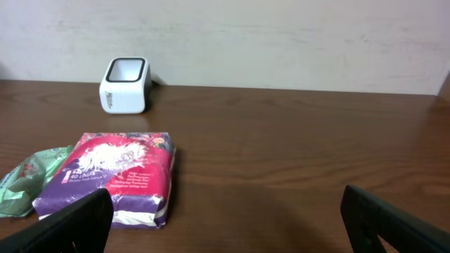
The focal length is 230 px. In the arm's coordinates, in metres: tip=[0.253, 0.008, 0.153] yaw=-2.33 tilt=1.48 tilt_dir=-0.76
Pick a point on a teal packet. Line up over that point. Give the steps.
Teal packet: pixel (22, 183)
Spot straight below the gripper: below the picture
Error right in the picture ≈ -0.223 m
Error up in the picture ≈ 0.119 m
Picture right, in the arm's axes = (cos(yaw), sin(yaw)) = (cos(-2.33), sin(-2.33)) = (-0.688, -0.725)
Picture up, in the arm's axes = (-sin(yaw), cos(yaw)) = (0.725, -0.688)
Move = error right × picture right + error up × picture up = -0.223 × (-0.688, -0.725) + 0.119 × (0.725, -0.688) = (0.240, 0.080) m
Target = tip + move = (0.253, 0.008) + (0.240, 0.080) = (0.493, 0.088) m
Length of the move = √(0.240² + 0.080²) = 0.253 m
Lined up already (within 0.02 m)? 0.253 ≥ 0.02, so no
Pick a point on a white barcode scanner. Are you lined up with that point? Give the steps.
White barcode scanner: pixel (125, 84)
Spot straight below the gripper: below the picture
Error right in the picture ≈ -0.197 m
Error up in the picture ≈ 0.364 m
Picture right, in the arm's axes = (cos(yaw), sin(yaw)) = (cos(-2.33), sin(-2.33)) = (-0.688, -0.725)
Picture up, in the arm's axes = (-sin(yaw), cos(yaw)) = (0.725, -0.688)
Move = error right × picture right + error up × picture up = -0.197 × (-0.688, -0.725) + 0.364 × (0.725, -0.688) = (0.399, -0.108) m
Target = tip + move = (0.253, 0.008) + (0.399, -0.108) = (0.652, -0.100) m
Length of the move = √(0.399² + (-0.108)²) = 0.413 m
Lined up (within 0.02 m)? 0.413 ≥ 0.02, so no
